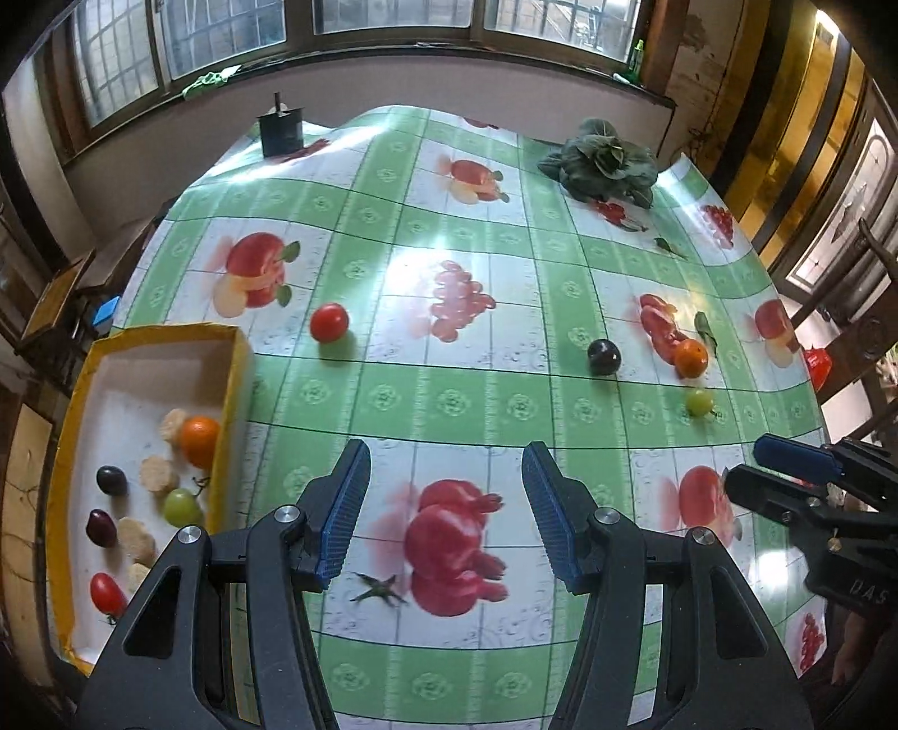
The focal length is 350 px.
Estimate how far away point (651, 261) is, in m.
0.353
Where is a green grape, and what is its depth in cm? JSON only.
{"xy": [699, 402], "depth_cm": 23.7}
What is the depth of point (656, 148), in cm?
102.7
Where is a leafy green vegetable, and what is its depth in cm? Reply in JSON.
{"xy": [600, 160], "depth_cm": 37.3}
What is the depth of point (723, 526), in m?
0.193
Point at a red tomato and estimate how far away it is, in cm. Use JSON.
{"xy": [330, 321], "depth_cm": 24.8}
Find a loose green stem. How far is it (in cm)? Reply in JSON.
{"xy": [379, 589], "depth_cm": 17.4}
